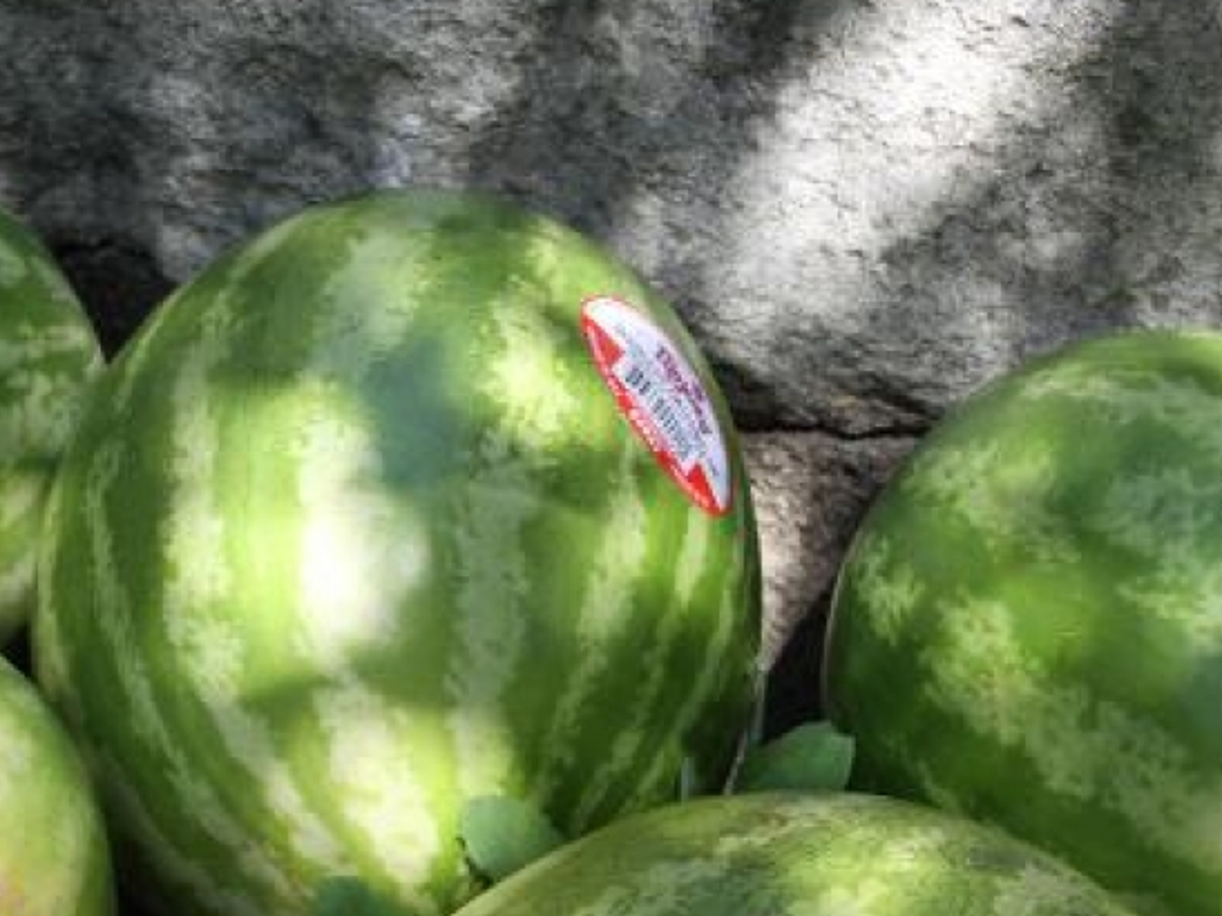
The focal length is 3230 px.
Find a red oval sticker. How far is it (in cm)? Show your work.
Pixel: (660, 398)
Edges: (597, 296), (729, 510)
Size in the image = sqrt((729 - 597)^2 + (510 - 296)^2) = 251 px
Actual size: about 8.3 cm
Distance from the camera = focal length * actual size / size in the image = 3230 * 8.3 / 251 = 106.8 cm
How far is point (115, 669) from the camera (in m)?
1.03
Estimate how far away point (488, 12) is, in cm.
115.5
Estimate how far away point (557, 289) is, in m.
1.06
